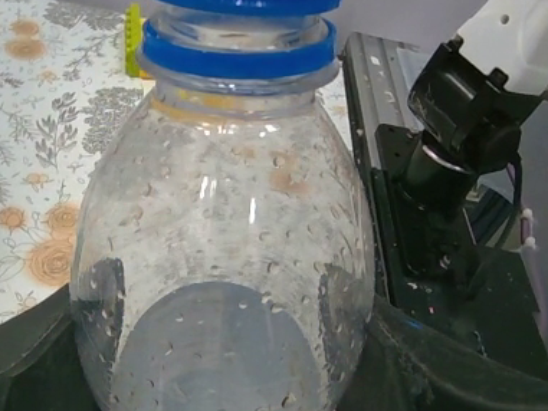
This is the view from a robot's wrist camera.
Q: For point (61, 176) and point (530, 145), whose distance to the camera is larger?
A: point (530, 145)
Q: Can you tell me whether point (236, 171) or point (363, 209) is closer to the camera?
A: point (236, 171)
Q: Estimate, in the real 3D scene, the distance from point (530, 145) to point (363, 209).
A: approx. 62.6 cm
